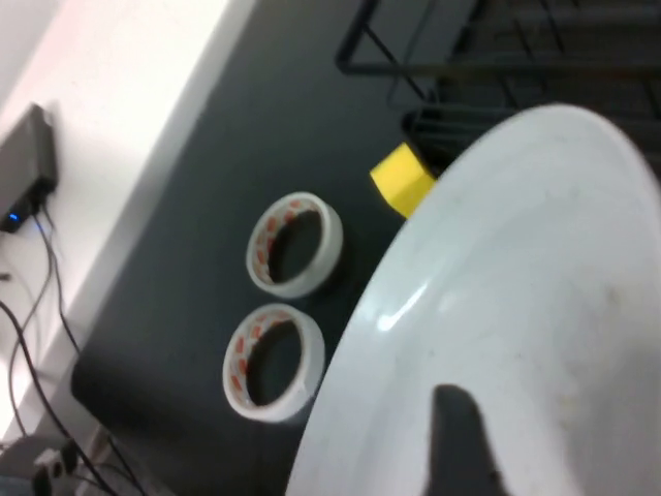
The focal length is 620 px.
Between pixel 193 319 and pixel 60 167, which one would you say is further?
pixel 60 167

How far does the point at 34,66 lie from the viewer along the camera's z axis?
1155 mm

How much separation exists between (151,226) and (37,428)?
0.277m

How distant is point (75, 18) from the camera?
112.0 centimetres

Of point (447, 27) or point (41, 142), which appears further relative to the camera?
point (41, 142)

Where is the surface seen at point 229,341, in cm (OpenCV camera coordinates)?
(-8.8, 7.1, 55.5)

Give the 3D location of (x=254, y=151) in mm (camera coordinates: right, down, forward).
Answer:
(-75, -111, 630)

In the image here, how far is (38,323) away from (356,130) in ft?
1.595

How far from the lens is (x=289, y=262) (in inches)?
21.46

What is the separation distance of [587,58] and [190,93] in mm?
524

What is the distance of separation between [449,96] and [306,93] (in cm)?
17.7

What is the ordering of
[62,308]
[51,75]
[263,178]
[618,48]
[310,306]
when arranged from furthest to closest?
[51,75] > [62,308] > [263,178] > [310,306] > [618,48]

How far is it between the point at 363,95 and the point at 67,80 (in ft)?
2.217

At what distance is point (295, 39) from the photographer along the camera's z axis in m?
0.654

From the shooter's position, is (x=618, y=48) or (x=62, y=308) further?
(x=62, y=308)

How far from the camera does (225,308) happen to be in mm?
572

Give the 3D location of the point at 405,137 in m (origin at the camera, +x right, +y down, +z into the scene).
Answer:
(0.058, -0.094, 0.475)

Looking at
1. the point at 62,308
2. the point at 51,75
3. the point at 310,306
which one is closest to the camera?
the point at 310,306

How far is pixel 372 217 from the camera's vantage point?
1.664ft

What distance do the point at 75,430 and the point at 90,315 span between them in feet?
0.453

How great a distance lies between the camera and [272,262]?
55.9 cm

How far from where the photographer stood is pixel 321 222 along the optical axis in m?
0.537

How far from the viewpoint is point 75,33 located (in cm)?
109.3
